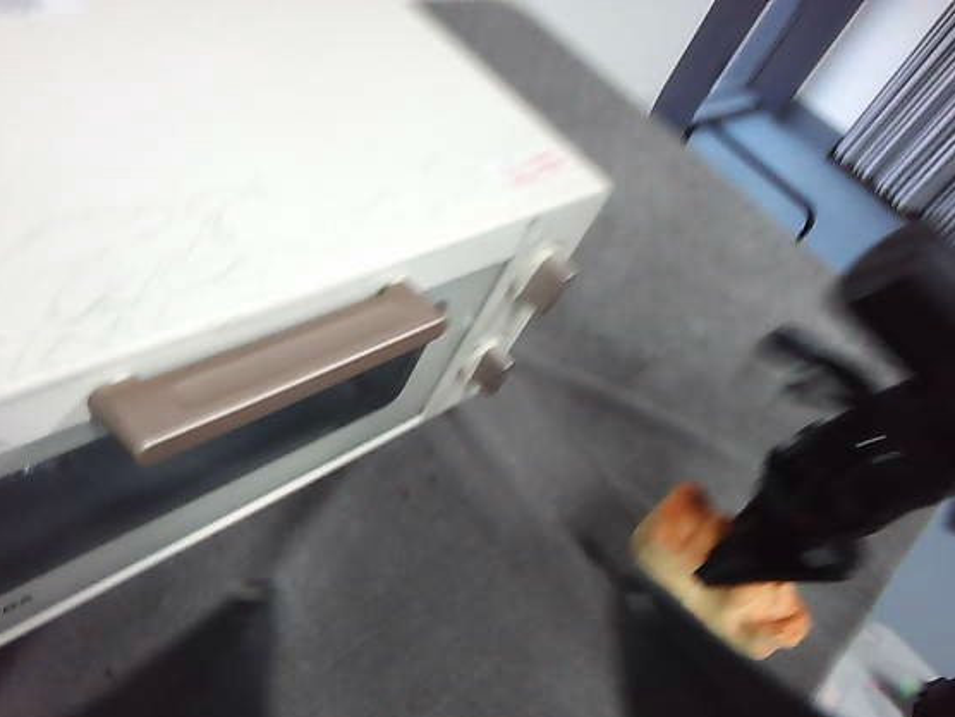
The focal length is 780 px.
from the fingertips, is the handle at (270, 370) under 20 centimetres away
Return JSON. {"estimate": true}
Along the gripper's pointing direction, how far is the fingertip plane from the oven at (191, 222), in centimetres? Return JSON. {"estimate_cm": 17.8}
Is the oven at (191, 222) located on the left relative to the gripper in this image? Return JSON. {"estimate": true}
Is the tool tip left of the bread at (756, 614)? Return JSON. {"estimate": true}
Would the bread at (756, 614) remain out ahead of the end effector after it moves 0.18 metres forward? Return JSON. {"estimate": true}
